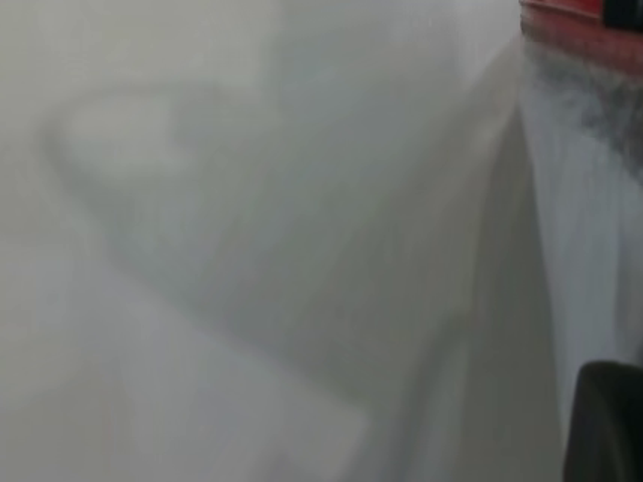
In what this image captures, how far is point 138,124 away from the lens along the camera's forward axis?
11.68 inches

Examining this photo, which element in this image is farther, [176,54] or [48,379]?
[176,54]

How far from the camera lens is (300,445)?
0.817 ft

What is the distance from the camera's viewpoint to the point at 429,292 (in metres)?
0.279

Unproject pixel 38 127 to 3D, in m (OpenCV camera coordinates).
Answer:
(-0.090, -0.036, 0.291)

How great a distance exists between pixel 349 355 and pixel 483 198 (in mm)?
73

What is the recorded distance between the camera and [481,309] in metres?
0.278

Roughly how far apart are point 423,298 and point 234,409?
6.7cm

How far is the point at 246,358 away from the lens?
260 millimetres

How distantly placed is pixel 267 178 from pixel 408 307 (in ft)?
0.201

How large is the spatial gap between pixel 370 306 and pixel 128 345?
2.82 inches

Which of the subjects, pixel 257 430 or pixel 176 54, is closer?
pixel 257 430

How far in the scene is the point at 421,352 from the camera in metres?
0.268

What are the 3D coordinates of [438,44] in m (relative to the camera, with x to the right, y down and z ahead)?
(0.042, -0.071, 0.331)

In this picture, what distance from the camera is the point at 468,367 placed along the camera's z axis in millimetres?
267

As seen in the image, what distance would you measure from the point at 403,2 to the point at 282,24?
48 millimetres

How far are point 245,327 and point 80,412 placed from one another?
5.1cm

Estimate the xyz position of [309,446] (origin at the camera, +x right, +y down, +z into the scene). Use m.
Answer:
(-0.003, 0.056, 0.249)

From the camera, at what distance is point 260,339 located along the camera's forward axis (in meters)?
0.264

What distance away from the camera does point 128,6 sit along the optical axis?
322 mm
